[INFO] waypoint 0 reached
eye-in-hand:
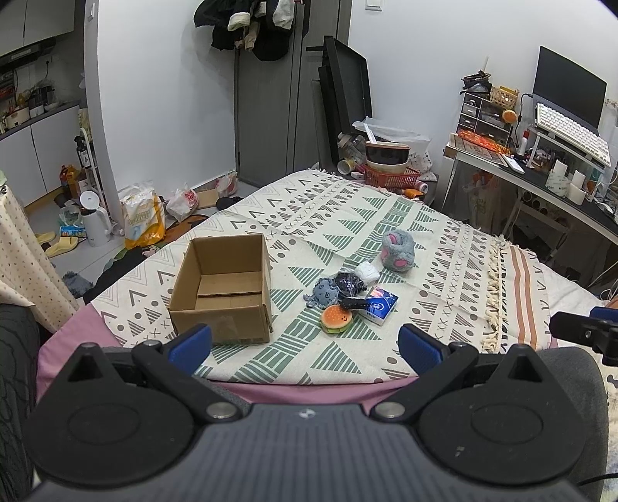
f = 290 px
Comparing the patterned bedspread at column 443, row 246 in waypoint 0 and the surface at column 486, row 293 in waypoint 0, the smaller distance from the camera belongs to the surface at column 486, row 293 in waypoint 0.
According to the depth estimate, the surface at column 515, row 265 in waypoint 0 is 65.5 cm from the camera.
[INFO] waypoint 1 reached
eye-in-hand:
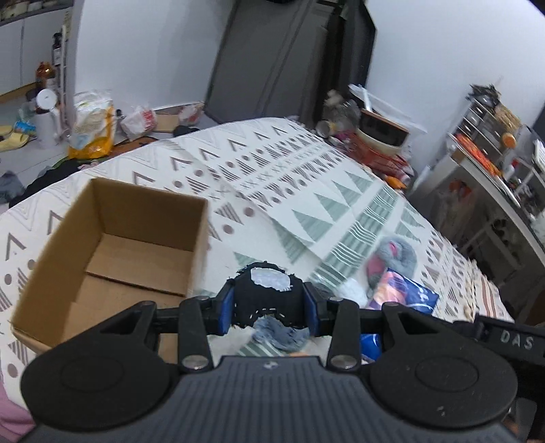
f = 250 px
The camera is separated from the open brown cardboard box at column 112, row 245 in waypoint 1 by 28.9 cm.
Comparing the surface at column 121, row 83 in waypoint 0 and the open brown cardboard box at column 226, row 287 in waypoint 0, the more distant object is the surface at column 121, row 83 in waypoint 0.
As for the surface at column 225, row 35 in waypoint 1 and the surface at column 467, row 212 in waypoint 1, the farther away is the surface at column 225, row 35 in waypoint 1.
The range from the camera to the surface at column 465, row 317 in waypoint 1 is 40.9 cm.
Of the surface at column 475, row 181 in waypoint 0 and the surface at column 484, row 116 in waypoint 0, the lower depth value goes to the surface at column 484, row 116 in waypoint 0.
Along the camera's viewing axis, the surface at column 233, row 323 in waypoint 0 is 42.1 cm out.
